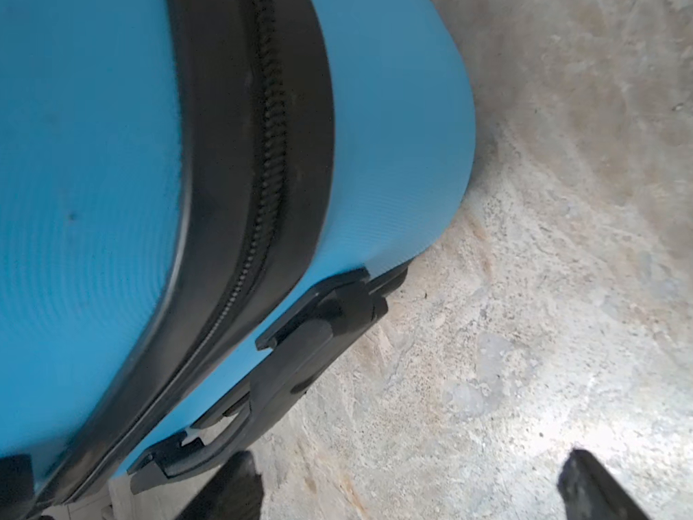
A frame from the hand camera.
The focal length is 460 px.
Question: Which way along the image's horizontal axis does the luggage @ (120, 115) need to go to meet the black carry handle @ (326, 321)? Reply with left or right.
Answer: right

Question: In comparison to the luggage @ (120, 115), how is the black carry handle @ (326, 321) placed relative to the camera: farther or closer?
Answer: farther

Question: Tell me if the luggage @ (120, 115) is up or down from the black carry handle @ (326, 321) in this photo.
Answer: up

